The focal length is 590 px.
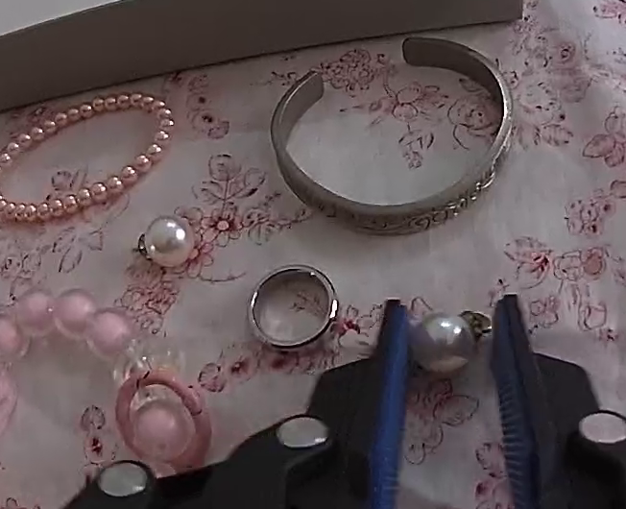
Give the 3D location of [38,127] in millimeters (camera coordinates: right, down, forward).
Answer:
(-100, -40, 192)

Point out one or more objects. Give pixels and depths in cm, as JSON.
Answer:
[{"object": "empty box", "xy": [185, 5], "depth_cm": 17.0}, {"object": "pearl", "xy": [442, 344], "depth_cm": 11.8}]

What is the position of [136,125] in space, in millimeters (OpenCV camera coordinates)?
(-60, -40, 188)

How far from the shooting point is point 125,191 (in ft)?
0.568

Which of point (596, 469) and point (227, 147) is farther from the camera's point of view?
point (227, 147)

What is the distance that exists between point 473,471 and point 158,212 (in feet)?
0.353

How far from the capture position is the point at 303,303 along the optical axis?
141 millimetres

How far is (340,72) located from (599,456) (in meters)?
0.142

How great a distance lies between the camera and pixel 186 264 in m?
0.155

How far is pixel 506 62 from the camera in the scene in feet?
0.549

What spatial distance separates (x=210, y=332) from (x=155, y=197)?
48 mm

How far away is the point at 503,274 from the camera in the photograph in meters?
0.133

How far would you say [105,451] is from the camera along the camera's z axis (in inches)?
5.21

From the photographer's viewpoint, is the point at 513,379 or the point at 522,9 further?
the point at 522,9

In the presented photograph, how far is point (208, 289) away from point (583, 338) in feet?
0.296

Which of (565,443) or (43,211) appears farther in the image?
(43,211)

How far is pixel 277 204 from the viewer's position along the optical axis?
0.518 feet

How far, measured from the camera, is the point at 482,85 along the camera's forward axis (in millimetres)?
164
